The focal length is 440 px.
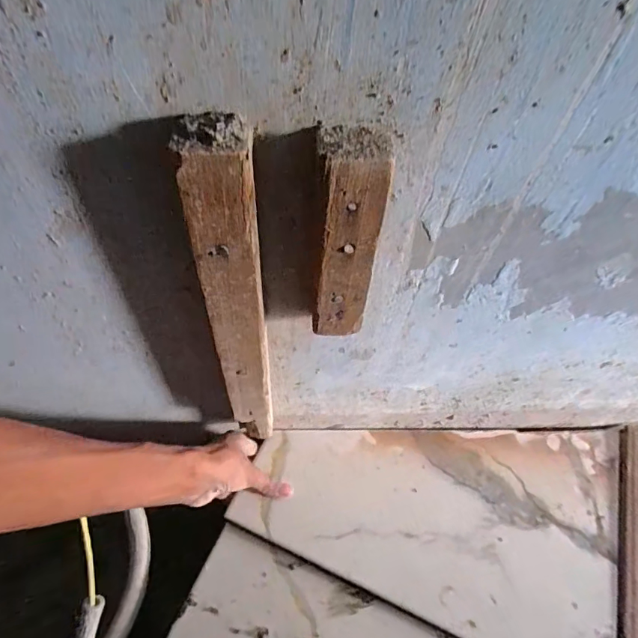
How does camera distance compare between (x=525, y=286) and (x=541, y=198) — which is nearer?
(x=541, y=198)

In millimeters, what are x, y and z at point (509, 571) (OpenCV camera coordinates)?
(195, 258, 448)

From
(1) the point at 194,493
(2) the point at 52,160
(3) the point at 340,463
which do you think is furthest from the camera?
(3) the point at 340,463

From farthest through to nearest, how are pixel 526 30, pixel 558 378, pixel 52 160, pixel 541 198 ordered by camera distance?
pixel 558 378, pixel 541 198, pixel 52 160, pixel 526 30

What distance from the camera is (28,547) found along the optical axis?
0.55 m

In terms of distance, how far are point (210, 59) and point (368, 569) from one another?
18.04 inches

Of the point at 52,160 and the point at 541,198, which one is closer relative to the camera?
the point at 52,160

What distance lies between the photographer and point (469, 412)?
0.51 m

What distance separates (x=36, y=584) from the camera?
0.54 metres

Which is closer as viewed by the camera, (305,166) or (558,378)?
(305,166)

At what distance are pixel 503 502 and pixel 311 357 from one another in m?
0.29

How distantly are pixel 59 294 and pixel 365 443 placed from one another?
1.182 ft

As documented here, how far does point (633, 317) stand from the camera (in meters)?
0.36

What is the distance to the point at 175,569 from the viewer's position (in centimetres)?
64.2

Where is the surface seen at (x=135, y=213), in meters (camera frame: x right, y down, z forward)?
(-0.106, -0.061, 0.254)

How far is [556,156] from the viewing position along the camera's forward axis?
9.21 inches

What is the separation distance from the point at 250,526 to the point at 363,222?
366mm

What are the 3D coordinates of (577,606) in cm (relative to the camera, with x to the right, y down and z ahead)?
(25.6, 28.4, 43.3)

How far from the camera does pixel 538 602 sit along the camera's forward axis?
1.421 feet

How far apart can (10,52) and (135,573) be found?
457 millimetres

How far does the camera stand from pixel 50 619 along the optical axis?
524 mm

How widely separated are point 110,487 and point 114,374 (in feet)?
0.34

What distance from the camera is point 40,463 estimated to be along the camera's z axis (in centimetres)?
29.7
